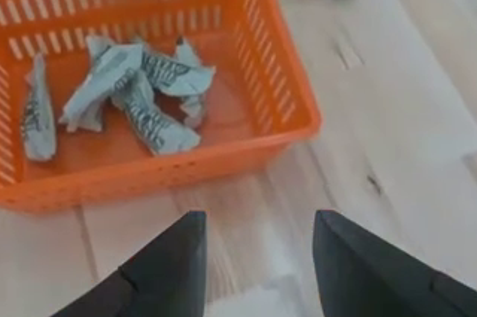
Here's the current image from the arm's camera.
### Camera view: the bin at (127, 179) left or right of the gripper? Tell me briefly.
The bin at (127, 179) is positioned to the gripper's left.

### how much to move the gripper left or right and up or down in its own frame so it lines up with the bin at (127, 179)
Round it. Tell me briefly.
The gripper should go 5 centimetres left and 3 centimetres down.

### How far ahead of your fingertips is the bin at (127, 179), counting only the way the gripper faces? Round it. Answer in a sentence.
Depth-wise, along the approach, the bin at (127, 179) lies in front of the fingers by 9 centimetres.

